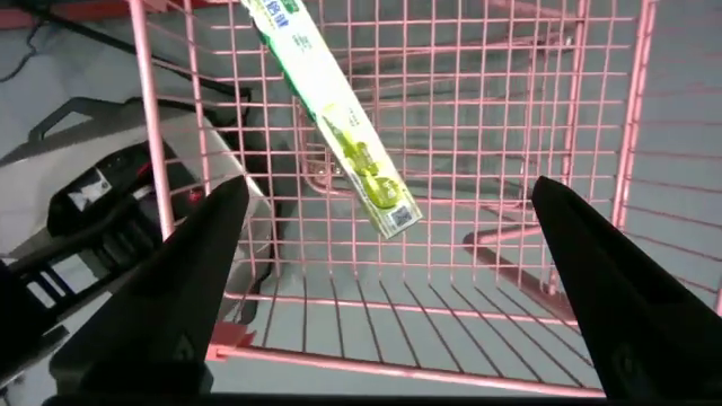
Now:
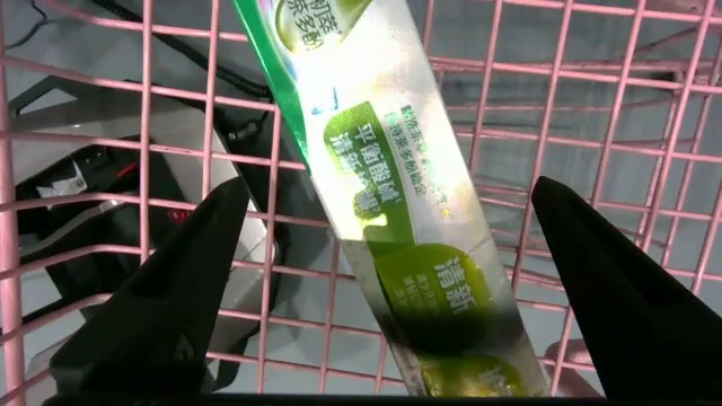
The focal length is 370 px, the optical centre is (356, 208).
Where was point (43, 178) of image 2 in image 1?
[73, 186]
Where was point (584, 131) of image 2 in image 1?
[486, 91]
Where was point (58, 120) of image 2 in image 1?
[78, 138]
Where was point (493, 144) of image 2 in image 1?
[421, 110]
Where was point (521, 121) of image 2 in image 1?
[438, 90]
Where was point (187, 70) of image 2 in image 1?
[172, 83]
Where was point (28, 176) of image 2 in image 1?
[61, 187]
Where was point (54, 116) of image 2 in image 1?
[75, 135]
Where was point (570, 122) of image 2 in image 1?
[474, 86]
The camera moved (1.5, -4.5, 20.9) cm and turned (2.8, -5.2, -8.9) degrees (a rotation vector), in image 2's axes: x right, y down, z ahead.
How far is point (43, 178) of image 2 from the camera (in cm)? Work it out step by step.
In image 1: (73, 186)
Lens distortion: small
Without the rotation = (73, 186) rotated by (-2.8, 5.2, 8.9) degrees = (129, 167)
Disparity in x = 129 - 43 = 86 px
Pixels from centre = 129 - 356 = -227 px
Depth = (focal length * move right - pixels from centre * move ahead) / disparity = (370 * 1.5 - (-227) * 20.9) / 86 = (555 - (-4744.3)) / 86 = 5299.3 / 86 = 61.6 cm
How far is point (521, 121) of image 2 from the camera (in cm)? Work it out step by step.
In image 1: (438, 90)
Lens distortion: small
Without the rotation = (438, 90) rotated by (-2.8, 5.2, 8.9) degrees = (489, 124)
Disparity in x = 489 - 521 = -32 px
Pixels from centre = 489 - 356 = 133 px
Depth = (focal length * move right - pixels from centre * move ahead) / disparity = (370 * 1.5 - 133 * 20.9) / (-32) = (555 - 2779.7) / (-32) = -2224.7 / (-32) = 69.5 cm
